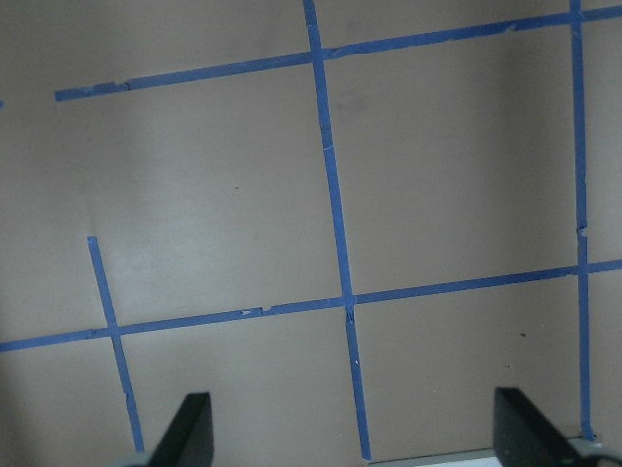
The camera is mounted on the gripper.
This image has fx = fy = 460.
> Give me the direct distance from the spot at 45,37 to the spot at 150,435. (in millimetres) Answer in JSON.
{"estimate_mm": 418}
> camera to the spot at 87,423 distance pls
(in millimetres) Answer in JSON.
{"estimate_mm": 507}
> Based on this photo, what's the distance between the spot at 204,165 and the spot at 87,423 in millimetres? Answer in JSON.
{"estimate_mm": 314}
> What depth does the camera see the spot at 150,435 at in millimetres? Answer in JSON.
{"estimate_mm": 509}
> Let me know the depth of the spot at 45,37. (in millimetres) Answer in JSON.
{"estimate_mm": 427}
